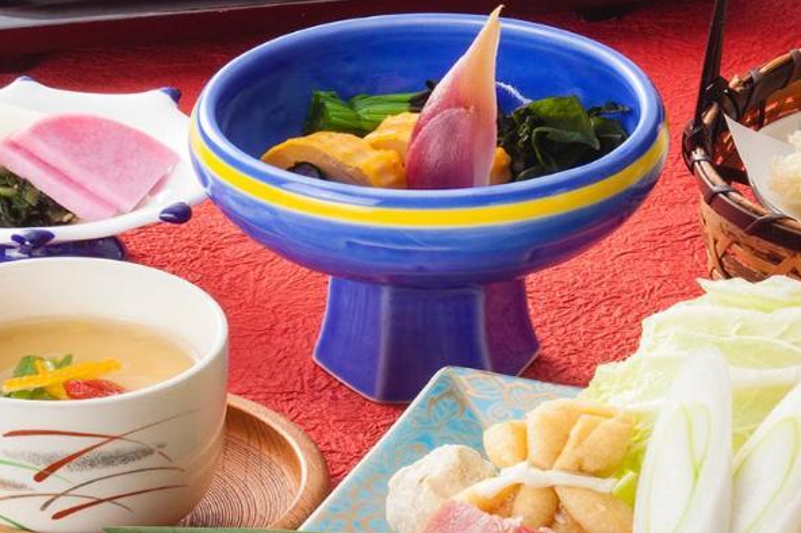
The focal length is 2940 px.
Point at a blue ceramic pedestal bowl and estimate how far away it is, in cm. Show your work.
Location: (420, 238)
Opposite edges: (202, 180), (637, 203)
Size in pixels = sqrt((637 - 202)**2 + (203 - 180)**2) = 436 px
True size ~ 13.1 cm
Depth = focal length * true size / size in pixels = 2940 * 13.1 / 436 = 88.3 cm
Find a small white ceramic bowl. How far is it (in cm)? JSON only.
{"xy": [73, 433], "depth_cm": 76.7}
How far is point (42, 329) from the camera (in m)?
0.816
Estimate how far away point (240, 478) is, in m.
0.837
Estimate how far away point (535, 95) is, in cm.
93.4
